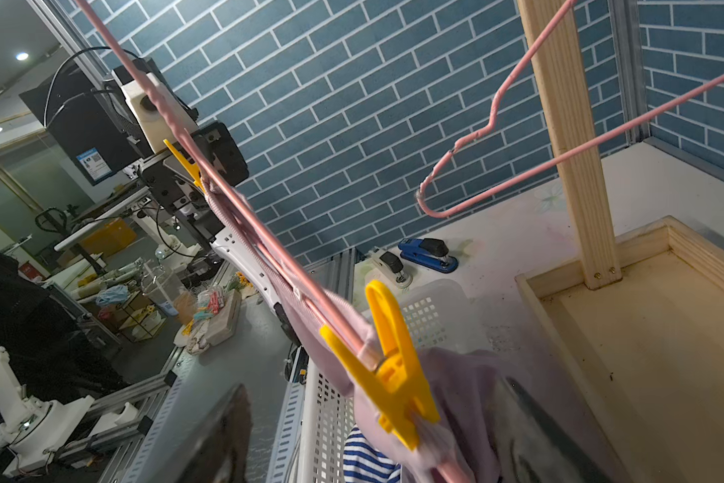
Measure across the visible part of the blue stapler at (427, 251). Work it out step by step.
Real size ≈ 13.6 cm
Edges: (400, 242), (457, 262)
Size in pixels = √((457 - 400)² + (262 - 242)²) = 60 px
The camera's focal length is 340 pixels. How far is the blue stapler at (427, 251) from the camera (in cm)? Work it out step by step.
Distance from the camera = focal length × real size / size in pixels = 340 × 13.6 / 60 = 77.1 cm
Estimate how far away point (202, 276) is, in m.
1.289
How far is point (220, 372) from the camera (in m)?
0.785
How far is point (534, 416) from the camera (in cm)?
7.7
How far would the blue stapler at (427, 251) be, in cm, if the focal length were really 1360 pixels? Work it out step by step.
Distance from the camera = focal length × real size / size in pixels = 1360 × 13.6 / 60 = 308.3 cm
